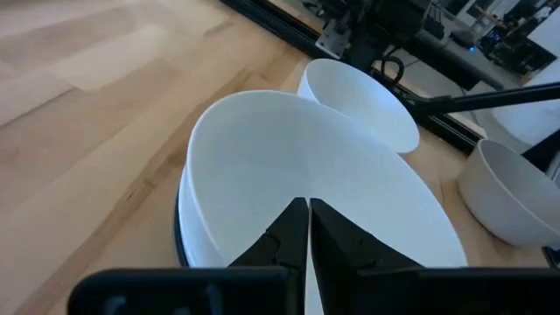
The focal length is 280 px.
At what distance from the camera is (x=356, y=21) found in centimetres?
46.4

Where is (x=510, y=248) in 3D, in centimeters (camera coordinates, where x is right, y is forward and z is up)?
(30.7, 37.7, -11.9)

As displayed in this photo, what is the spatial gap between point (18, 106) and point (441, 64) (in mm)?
890

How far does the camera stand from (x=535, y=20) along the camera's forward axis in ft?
12.917

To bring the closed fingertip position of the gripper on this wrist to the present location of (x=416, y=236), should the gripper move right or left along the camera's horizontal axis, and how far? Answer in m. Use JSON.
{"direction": "right", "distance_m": 0.074}

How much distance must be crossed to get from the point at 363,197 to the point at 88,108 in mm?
236

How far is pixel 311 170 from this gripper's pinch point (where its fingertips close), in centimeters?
10.0

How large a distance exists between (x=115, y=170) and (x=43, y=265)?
76 mm

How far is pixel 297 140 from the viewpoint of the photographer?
0.200 metres

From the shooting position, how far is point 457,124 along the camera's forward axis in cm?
54.3

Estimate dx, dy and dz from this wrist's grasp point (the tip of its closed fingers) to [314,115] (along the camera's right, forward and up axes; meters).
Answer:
(0.012, 0.090, 0.050)

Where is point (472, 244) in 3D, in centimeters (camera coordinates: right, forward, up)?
(23.5, 34.8, -10.5)

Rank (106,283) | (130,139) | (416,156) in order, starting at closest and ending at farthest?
(106,283) → (130,139) → (416,156)

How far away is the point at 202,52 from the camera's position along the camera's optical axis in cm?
36.1

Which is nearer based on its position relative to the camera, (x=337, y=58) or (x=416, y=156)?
(x=416, y=156)

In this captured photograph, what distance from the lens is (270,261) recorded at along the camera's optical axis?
60 millimetres

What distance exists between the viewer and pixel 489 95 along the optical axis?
453 mm

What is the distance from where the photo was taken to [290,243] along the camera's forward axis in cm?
6.8

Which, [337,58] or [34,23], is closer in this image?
[34,23]

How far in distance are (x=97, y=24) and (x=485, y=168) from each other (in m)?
0.486

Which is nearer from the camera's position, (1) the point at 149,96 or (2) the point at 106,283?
(2) the point at 106,283

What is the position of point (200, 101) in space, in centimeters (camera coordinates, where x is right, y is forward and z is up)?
(-8.8, 30.4, 6.3)

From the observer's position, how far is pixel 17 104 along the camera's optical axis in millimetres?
212

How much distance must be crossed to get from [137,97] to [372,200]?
23.0 cm

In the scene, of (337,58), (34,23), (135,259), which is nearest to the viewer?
(135,259)

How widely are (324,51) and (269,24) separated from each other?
10.6 cm

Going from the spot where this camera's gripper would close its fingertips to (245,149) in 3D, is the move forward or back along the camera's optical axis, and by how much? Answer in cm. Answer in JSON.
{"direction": "forward", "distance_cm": 6.6}
